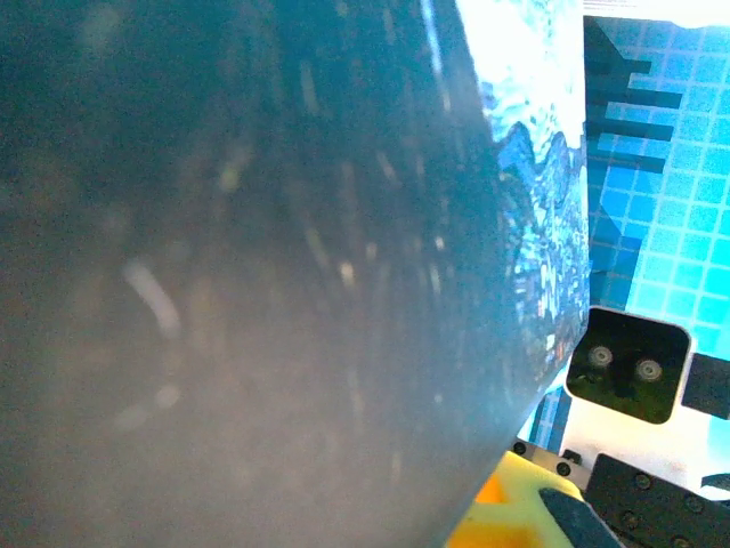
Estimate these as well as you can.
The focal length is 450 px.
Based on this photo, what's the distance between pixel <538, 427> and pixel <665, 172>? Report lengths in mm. Pixel <665, 172> lies at a distance from pixel <538, 427> of about 379mm.
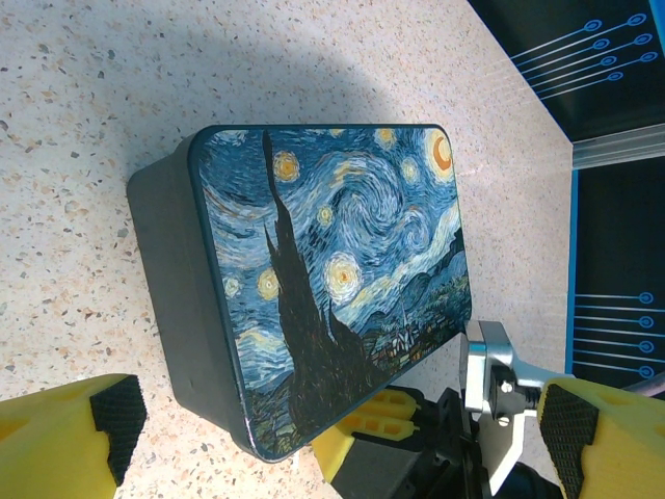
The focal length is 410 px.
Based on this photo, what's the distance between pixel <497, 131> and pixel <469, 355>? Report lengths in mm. Pixel <469, 355> lies at a distance from pixel <497, 131> of about 354mm.
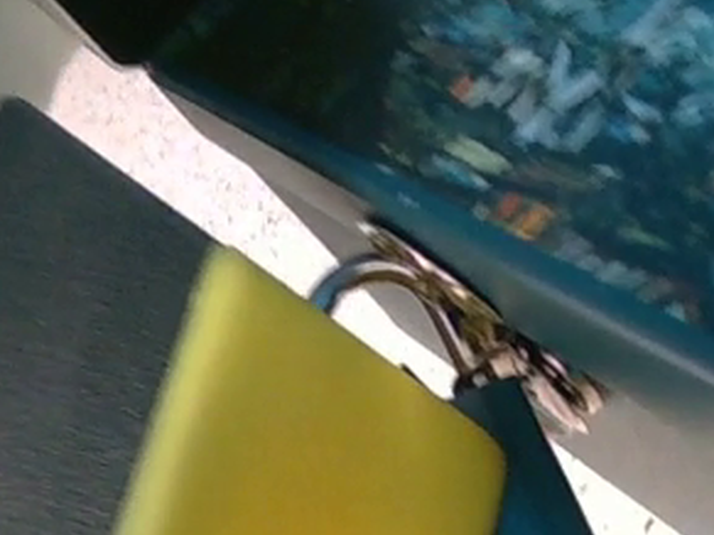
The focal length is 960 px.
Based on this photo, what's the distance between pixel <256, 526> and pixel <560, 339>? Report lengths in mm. Pixel <560, 339> lies at a distance from pixel <256, 526> of about 35mm.
